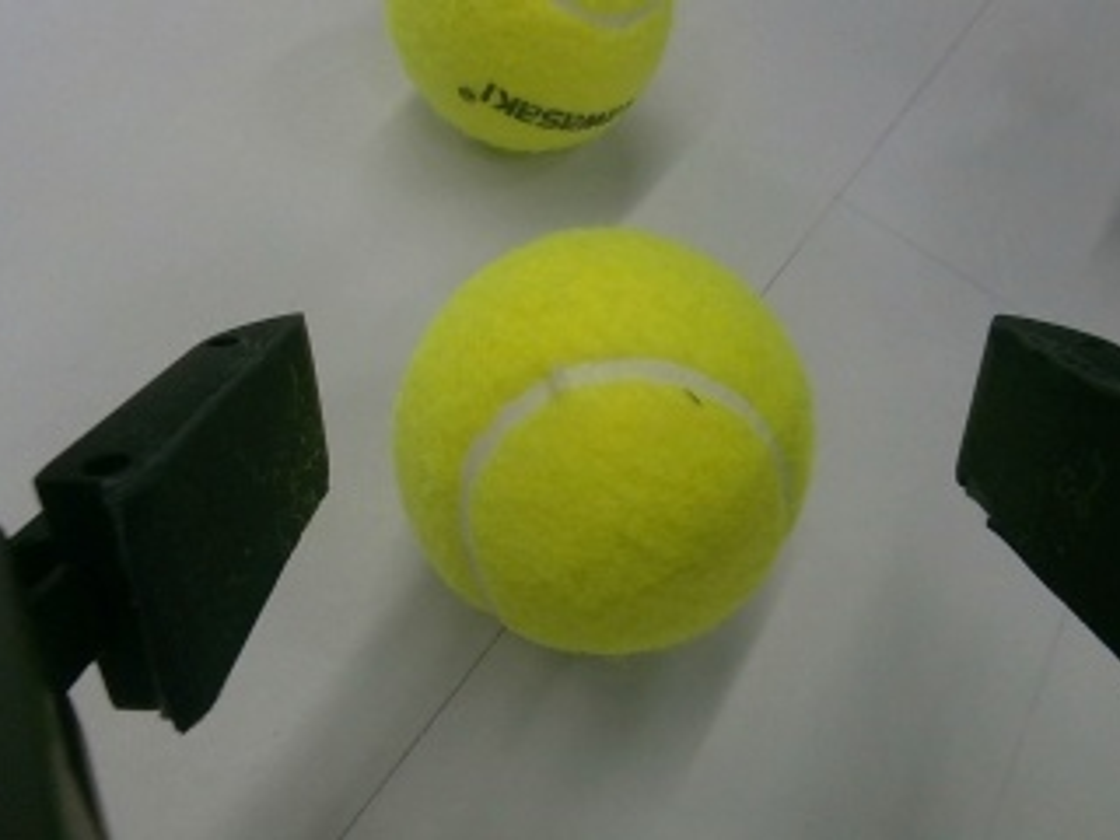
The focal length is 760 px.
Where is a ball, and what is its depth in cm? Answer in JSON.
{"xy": [607, 435], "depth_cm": 9.3}
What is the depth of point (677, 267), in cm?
10.7
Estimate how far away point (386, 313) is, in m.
0.166
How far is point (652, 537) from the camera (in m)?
0.094
